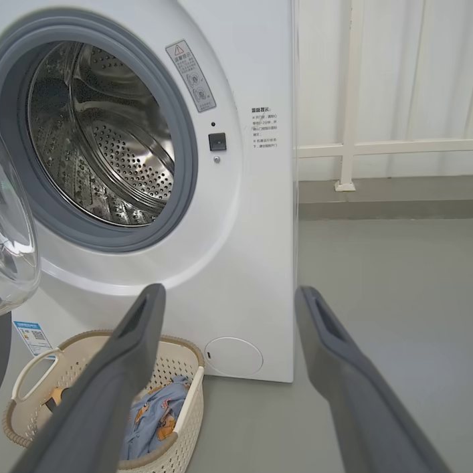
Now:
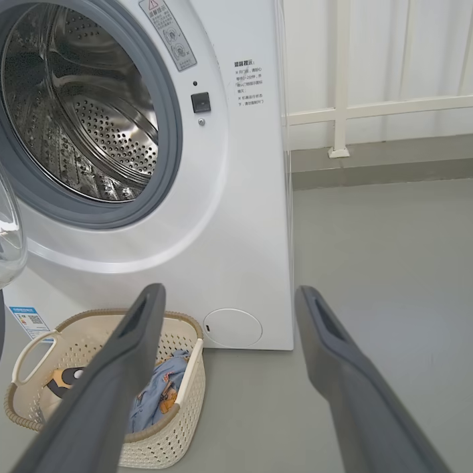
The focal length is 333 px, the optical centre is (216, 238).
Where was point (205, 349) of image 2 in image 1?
[206, 377]
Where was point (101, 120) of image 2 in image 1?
[117, 145]
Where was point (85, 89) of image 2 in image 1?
[105, 116]
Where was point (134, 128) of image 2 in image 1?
[149, 154]
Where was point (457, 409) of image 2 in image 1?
[454, 453]
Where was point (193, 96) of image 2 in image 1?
[210, 136]
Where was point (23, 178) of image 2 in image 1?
[41, 198]
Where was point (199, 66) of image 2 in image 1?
[218, 109]
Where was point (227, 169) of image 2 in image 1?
[239, 204]
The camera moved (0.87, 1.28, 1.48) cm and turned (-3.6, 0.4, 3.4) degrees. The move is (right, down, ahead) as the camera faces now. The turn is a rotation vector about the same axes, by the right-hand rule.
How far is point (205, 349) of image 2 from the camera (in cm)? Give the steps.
Same point in image 1: (206, 377)
Lens distortion: small
Without the rotation = (206, 377) rotated by (3.6, -0.4, -3.4) degrees = (211, 353)
Disparity in x = 211 - 205 = 6 px, too small to triangulate
Depth ≈ 65.0 cm
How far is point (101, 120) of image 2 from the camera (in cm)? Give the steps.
Same point in image 1: (117, 145)
Lens distortion: small
Without the rotation = (117, 145) rotated by (3.6, -0.4, -3.4) degrees = (106, 128)
Disparity in y = 128 - 120 = 8 px, too small to triangulate
Depth ≈ 76.8 cm
